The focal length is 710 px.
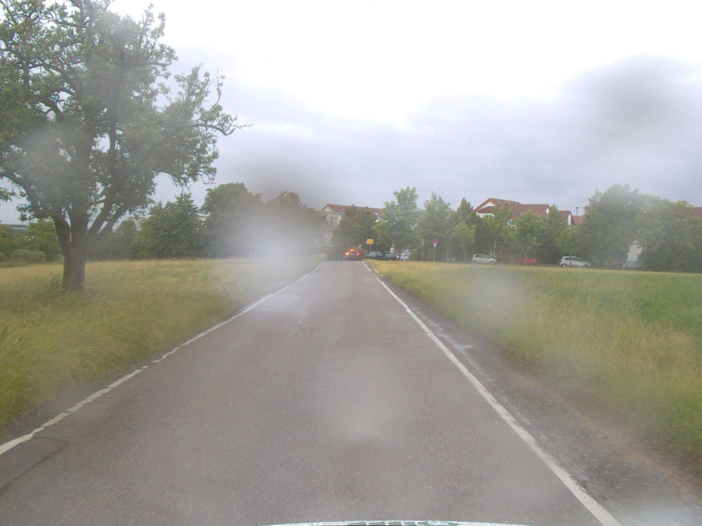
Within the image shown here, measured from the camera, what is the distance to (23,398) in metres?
7.29

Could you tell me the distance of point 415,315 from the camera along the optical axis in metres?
17.1

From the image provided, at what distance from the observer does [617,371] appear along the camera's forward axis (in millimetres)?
8140

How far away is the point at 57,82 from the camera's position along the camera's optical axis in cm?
1710

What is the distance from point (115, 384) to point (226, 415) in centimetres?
217

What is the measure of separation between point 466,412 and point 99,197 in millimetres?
13970

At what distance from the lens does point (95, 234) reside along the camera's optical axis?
19.9 meters

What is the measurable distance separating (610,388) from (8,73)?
16535 millimetres

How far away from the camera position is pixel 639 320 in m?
11.9

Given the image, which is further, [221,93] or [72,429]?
[221,93]

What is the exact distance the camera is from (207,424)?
6.39 m

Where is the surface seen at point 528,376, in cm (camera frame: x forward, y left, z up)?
(935, -235, -143)

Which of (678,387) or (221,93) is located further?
(221,93)

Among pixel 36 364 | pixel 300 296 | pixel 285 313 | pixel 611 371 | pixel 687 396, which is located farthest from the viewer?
pixel 300 296

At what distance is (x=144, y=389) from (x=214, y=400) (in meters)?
1.09

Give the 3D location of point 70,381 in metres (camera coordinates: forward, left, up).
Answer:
(8.66, 3.39, -1.37)

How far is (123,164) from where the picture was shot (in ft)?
60.1

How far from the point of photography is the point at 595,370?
319 inches

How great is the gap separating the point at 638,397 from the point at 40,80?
15401mm

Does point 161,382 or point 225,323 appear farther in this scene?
point 225,323

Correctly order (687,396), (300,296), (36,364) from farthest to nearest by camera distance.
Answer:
(300,296) → (36,364) → (687,396)

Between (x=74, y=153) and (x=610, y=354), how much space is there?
15590 millimetres

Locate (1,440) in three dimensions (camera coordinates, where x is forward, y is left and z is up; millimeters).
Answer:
(6101, 2970, -1437)
